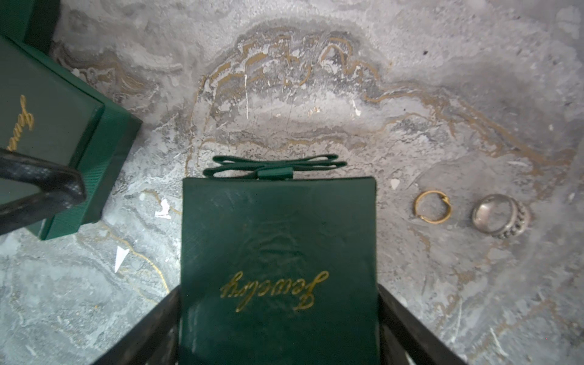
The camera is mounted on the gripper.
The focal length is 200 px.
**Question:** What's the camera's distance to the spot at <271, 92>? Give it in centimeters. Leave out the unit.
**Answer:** 13.6

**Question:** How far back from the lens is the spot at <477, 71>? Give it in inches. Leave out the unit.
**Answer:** 4.7

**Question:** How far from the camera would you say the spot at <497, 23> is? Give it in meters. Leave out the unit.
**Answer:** 0.119

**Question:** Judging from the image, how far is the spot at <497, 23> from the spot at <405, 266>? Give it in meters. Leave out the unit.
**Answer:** 0.144

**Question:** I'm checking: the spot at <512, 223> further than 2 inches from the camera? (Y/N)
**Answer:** Y.

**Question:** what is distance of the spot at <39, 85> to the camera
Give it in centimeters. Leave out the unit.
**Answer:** 11.7

